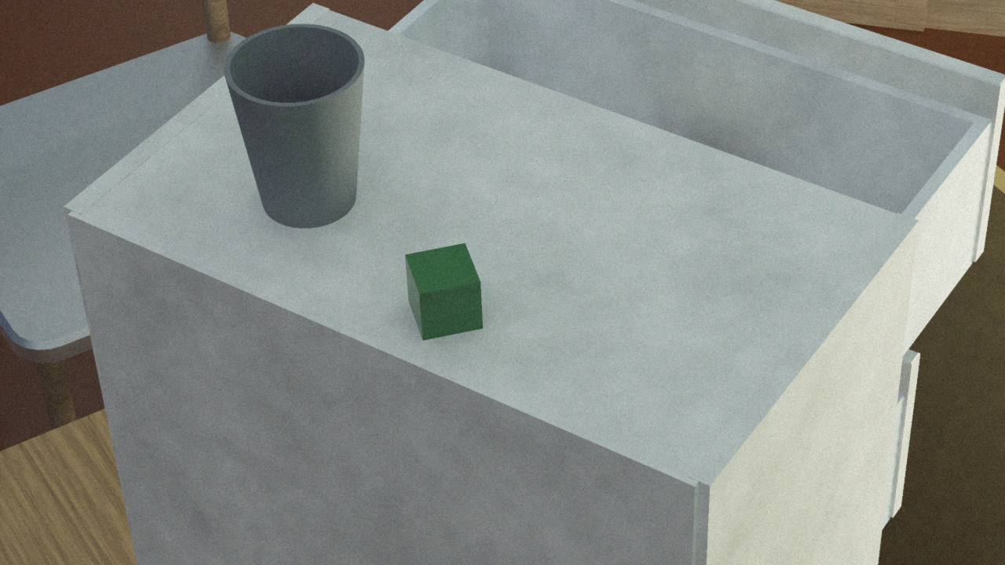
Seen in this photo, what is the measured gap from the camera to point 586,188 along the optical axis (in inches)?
48.18

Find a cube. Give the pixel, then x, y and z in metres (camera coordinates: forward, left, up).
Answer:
(444, 291), at (1.118, 0.029, -0.004)

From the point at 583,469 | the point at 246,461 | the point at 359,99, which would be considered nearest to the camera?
the point at 583,469

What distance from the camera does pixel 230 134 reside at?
1.270 meters

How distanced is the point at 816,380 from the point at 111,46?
2497 mm

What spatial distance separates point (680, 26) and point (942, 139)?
0.181 meters

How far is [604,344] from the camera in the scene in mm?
1130

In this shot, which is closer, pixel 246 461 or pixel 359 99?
pixel 359 99

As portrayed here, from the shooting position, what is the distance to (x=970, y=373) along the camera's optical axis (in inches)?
83.58

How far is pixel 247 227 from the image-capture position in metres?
1.208

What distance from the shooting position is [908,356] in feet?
4.453

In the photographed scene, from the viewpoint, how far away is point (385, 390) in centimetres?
114.9

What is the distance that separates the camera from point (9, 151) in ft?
8.311

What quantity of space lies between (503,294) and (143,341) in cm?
22.2

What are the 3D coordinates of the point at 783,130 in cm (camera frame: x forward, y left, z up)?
(141.1, -17.6, 9.5)

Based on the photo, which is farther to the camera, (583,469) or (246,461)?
(246,461)

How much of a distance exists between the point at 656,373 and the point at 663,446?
51 millimetres

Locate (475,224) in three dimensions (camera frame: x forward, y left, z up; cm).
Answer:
(120.4, 1.4, 3.1)
